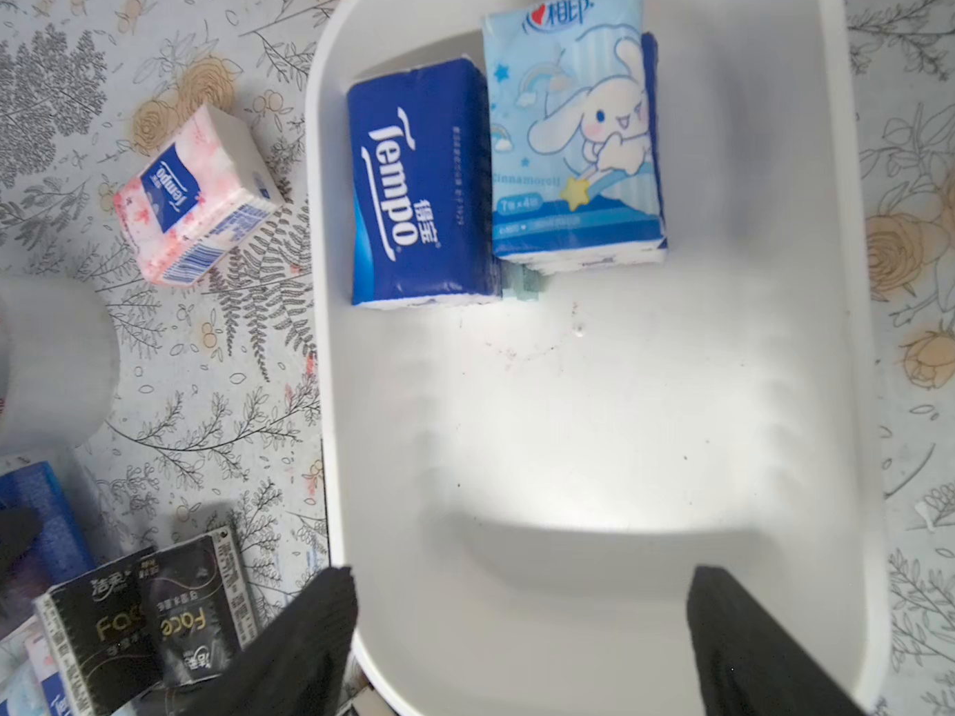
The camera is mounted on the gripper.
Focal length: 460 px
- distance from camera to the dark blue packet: 150mm.
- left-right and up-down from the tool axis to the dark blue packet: 34mm to the left, 58mm up.
